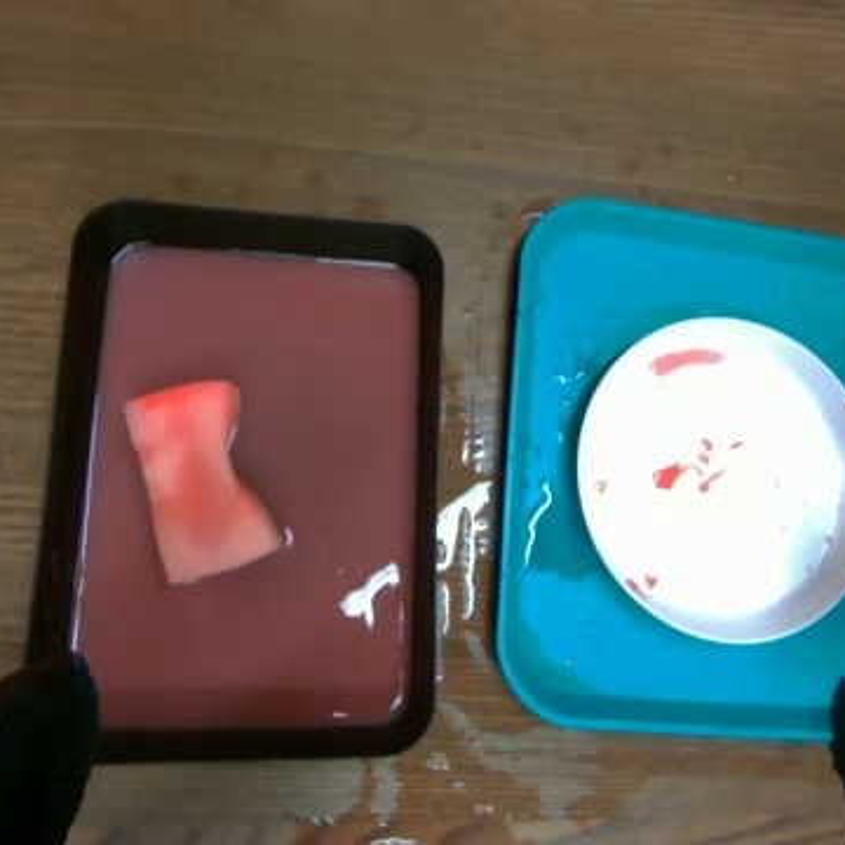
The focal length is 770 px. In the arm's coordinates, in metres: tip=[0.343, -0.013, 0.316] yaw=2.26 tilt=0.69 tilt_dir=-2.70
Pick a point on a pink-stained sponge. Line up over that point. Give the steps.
Pink-stained sponge: at (200, 480)
Where the gripper would land: (347, 610)
Offset right in the picture ~ -0.075 m
Offset up in the picture ~ 0.063 m
Picture right, in the arm's axes = (cos(yaw), sin(yaw)) = (cos(2.26), sin(2.26)) = (-0.636, 0.772)
Picture up, in the arm's axes = (-sin(yaw), cos(yaw)) = (-0.772, -0.636)
Move = offset right * picture right + offset up * picture up = -0.075 * (-0.636, 0.772) + 0.063 * (-0.772, -0.636) = (-0.001, -0.098) m
Goal = tip + move = (0.343, -0.013) + (-0.001, -0.098) = (0.342, -0.111) m
Distance to move = sqrt((-0.001)**2 + (-0.098)**2) = 0.098 m
Lined up before the move (within 0.02 m)? 0.098 >= 0.02, so no
